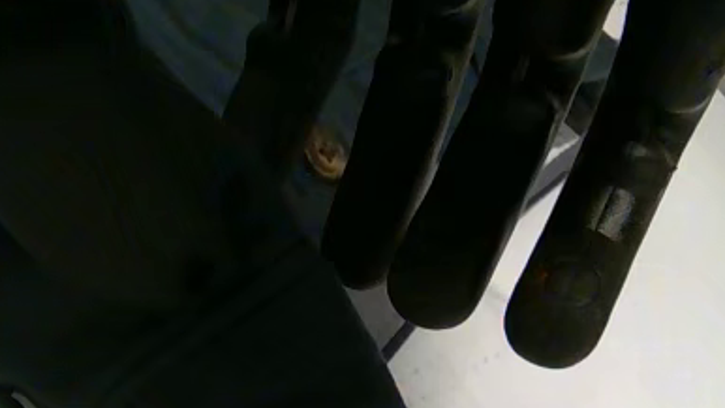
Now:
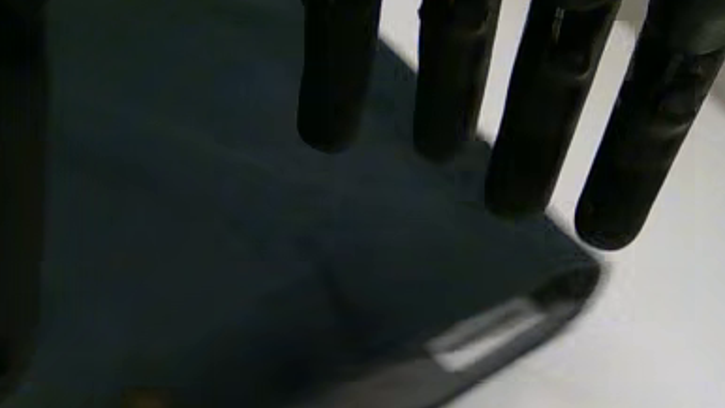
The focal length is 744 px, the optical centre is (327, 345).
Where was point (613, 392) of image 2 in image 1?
[618, 354]
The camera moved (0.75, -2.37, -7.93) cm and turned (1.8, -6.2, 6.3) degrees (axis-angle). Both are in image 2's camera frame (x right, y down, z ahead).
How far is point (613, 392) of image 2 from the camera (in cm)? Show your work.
Match in image 1: (618, 354)
Lens distortion: small
Corrected for the turn = (618, 354) rotated by (-1.8, 6.2, -6.3) degrees = (716, 340)
Disparity in x = 716 - 613 = 103 px
Pixels from centre = 716 - 327 = 389 px
Depth = (focal length × move right - pixels from centre × move ahead) / disparity = (744 × 0.75 - 389 × (-7.93)) / 103 = (558 - (-3084.77)) / 103 = 3642.77 / 103 = 35.4 cm
